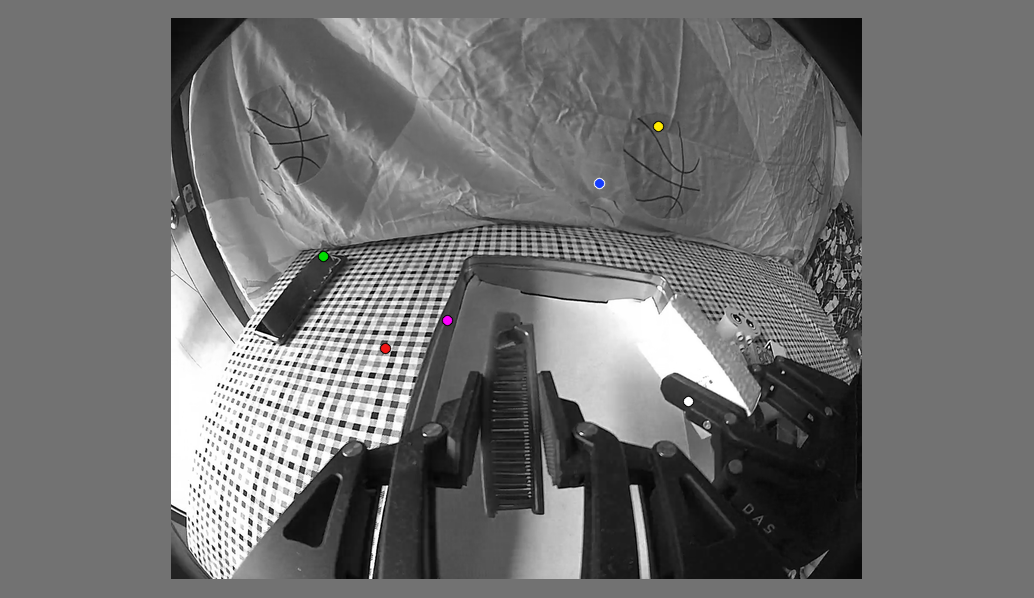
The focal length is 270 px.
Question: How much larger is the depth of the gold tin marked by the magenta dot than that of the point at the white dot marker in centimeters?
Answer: 9.6 centimeters

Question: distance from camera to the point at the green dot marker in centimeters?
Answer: 31.5 centimeters

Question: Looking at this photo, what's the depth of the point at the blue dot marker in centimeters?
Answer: 30.7 centimeters

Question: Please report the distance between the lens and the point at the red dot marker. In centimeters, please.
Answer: 22.0 centimeters

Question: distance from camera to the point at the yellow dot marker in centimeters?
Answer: 23.5 centimeters

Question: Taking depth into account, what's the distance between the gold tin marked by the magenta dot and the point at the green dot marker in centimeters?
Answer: 26.8 centimeters

